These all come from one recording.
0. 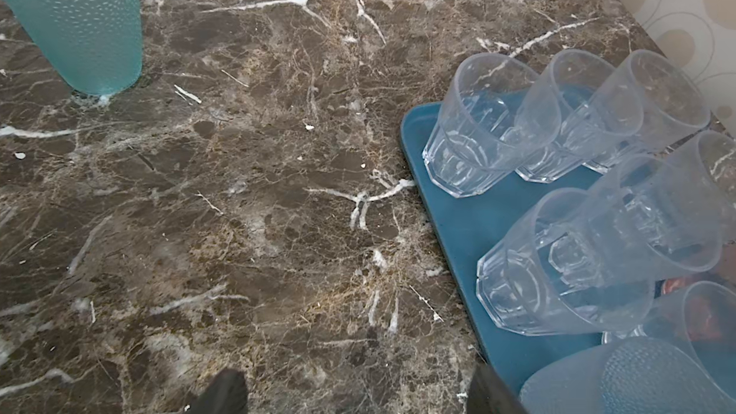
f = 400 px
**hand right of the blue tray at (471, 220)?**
no

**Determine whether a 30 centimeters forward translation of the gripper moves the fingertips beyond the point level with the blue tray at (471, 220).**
yes

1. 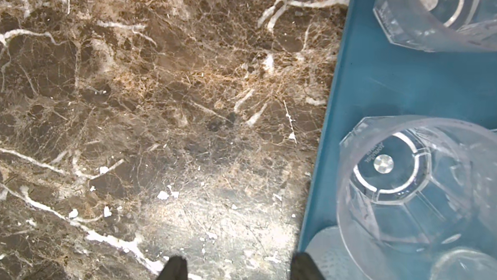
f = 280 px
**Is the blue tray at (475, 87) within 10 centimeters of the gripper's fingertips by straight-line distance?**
no

